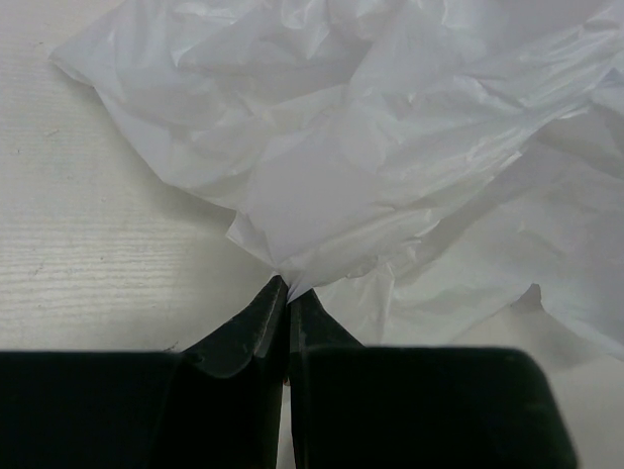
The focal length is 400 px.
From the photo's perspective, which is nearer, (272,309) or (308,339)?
(308,339)

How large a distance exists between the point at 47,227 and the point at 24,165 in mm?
40

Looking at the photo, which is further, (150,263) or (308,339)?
(150,263)

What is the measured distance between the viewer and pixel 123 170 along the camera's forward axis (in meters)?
0.250

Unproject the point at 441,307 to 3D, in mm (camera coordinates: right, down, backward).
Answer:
(97, 55, -295)

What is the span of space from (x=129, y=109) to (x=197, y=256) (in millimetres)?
99

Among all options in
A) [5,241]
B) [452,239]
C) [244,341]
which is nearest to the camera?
[244,341]

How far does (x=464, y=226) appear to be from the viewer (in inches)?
11.51

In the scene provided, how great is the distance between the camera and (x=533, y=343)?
0.364 meters

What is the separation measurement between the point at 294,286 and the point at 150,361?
0.097 meters

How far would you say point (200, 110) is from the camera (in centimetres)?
23.7

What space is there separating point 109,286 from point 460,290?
0.243 meters

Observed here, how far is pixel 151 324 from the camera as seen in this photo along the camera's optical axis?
240 mm

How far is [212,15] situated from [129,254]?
155 mm

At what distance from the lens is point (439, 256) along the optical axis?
0.292m

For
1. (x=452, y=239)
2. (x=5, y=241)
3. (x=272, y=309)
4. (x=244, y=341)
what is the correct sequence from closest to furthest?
(x=244, y=341), (x=272, y=309), (x=5, y=241), (x=452, y=239)

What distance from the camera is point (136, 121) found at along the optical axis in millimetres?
237

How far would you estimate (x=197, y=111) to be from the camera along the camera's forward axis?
237 millimetres

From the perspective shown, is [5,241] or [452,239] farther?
[452,239]

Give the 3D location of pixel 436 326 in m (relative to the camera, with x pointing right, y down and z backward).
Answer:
(0.093, 0.069, -0.295)

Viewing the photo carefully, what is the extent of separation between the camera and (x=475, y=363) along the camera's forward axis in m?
0.034

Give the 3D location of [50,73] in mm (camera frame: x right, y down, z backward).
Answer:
(-163, -101, -243)

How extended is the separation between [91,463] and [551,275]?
340 millimetres
